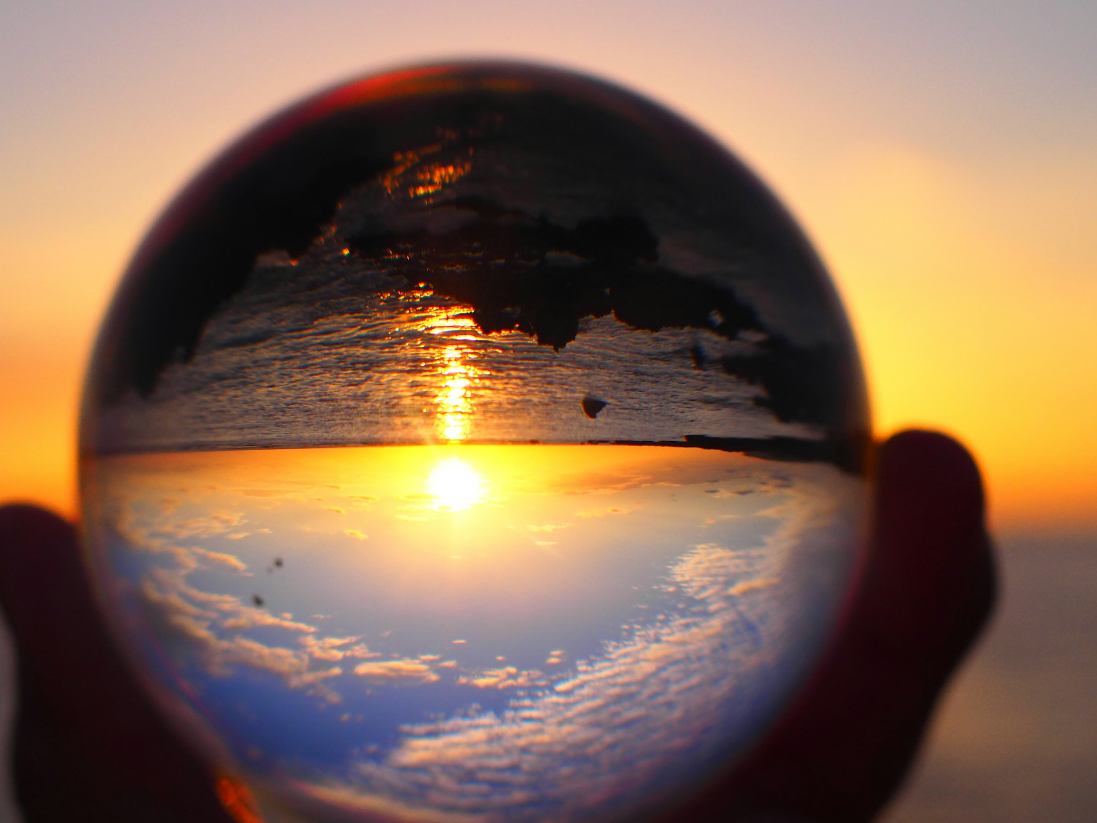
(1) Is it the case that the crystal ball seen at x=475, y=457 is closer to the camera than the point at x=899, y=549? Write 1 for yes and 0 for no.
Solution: 1
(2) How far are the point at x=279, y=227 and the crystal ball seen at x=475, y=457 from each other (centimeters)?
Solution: About 3.3 centimetres
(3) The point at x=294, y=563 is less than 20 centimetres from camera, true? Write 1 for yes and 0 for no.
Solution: 1
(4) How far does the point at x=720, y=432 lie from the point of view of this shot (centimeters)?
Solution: About 11.0 centimetres
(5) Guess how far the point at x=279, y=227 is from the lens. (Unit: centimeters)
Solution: About 11.4 centimetres
